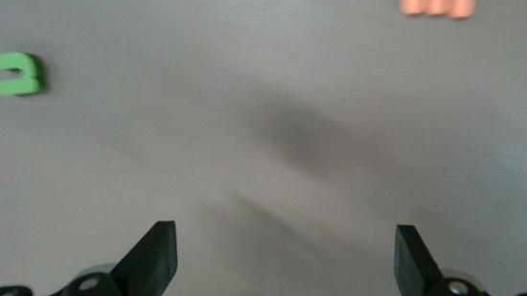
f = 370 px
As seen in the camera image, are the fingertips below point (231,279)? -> no
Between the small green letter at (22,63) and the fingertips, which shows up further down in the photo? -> the fingertips
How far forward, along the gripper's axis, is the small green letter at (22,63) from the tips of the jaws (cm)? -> ~6 cm
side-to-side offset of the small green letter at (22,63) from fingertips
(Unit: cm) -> 16 cm to the left
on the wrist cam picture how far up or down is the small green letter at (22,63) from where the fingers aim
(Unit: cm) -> 8 cm up
